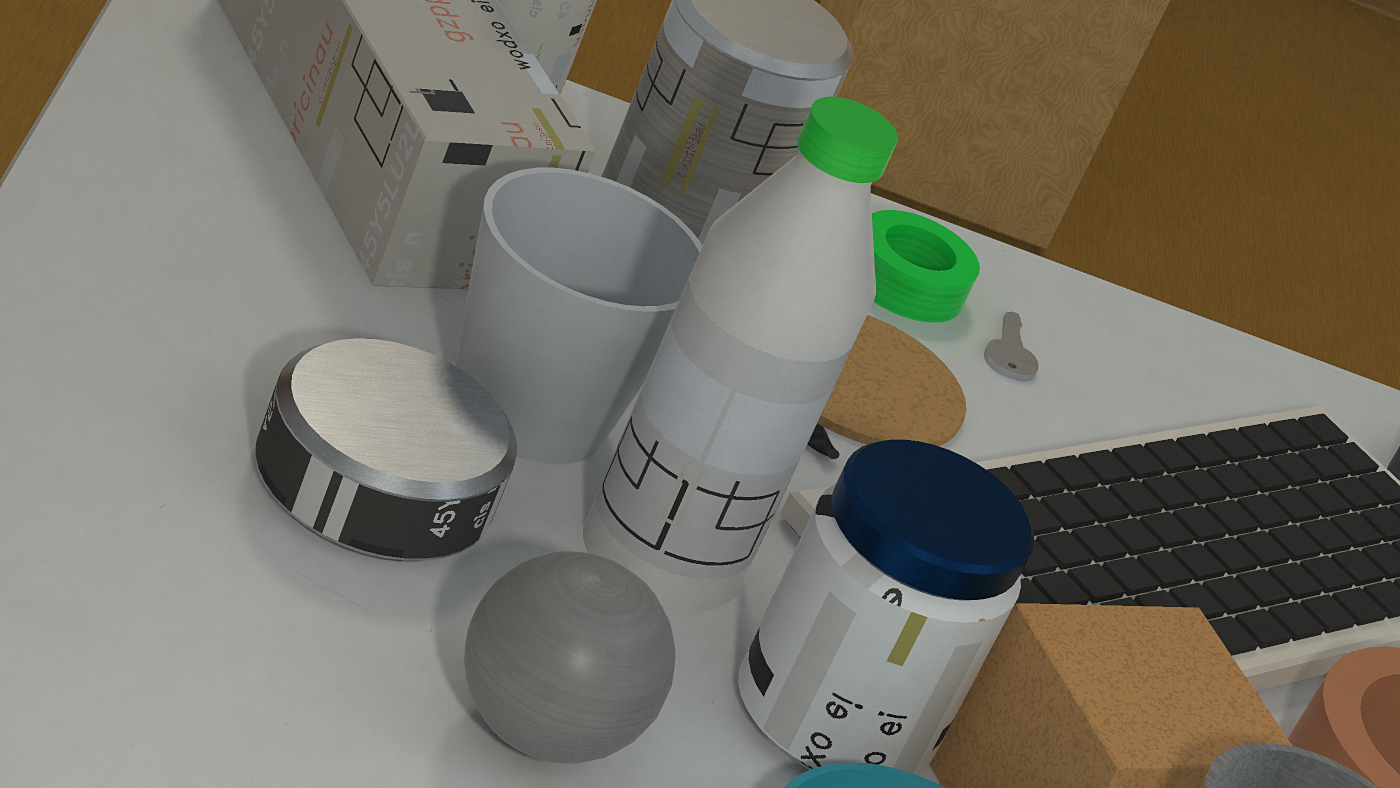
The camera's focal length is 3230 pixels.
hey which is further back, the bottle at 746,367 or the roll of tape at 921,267 roll of tape
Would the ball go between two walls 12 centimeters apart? yep
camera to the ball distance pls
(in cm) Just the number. 98.6
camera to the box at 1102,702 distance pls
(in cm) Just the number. 102.6
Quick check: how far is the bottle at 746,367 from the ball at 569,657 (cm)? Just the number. 12.8
